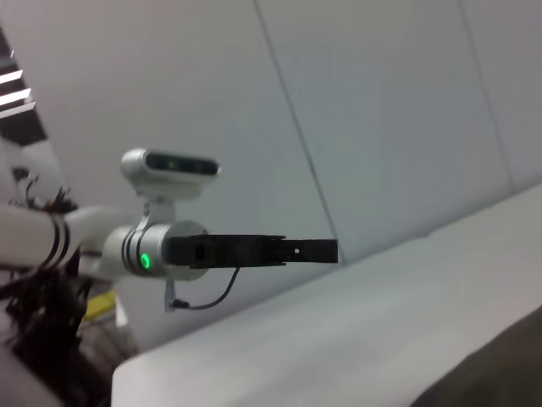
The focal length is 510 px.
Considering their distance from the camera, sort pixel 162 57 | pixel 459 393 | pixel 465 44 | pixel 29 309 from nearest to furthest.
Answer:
pixel 459 393, pixel 162 57, pixel 465 44, pixel 29 309

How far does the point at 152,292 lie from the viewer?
898mm

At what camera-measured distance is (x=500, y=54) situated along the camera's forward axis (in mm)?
1003

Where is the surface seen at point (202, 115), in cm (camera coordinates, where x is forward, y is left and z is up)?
(88.3, 12.5, 15.6)

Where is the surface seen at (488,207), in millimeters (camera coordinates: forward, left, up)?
(986, -405, -2)

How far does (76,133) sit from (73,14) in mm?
186

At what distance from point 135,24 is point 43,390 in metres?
1.389

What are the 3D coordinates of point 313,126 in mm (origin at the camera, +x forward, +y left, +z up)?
(934, -69, 145)

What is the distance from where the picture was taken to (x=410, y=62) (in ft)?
3.159

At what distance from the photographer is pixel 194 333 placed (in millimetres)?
875

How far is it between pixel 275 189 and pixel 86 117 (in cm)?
33.9

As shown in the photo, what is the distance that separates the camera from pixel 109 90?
2.767 ft

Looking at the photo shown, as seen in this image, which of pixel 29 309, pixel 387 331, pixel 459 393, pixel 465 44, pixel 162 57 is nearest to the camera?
pixel 459 393

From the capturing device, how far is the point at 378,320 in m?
0.668

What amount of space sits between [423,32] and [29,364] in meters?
1.572

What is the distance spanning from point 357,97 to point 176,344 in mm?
540

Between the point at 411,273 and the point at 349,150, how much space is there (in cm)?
27.4

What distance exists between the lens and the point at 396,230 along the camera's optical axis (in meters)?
0.995

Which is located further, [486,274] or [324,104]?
[324,104]

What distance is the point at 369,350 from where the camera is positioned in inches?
23.58

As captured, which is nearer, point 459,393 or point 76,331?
point 459,393

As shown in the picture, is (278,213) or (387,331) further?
(278,213)

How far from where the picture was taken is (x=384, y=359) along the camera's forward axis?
0.564m
